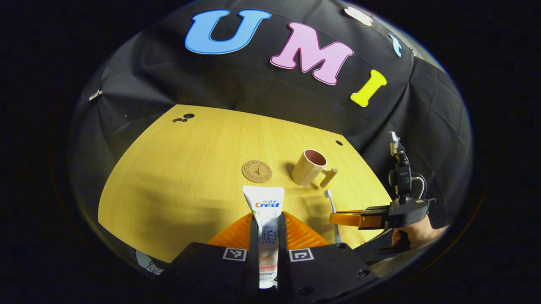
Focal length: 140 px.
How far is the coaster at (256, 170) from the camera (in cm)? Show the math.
Physical size ≈ 9.4 cm
Opposite edges: (242, 166), (271, 176)
Apparent size = √((271 - 242)² + (176 - 166)²) = 31 px
Depth = focal length × physical size / apparent size = 140 × 9.4 / 31 = 42.5 cm
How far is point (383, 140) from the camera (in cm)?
75.3
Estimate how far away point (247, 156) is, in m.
0.443
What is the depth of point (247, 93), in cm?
58.3
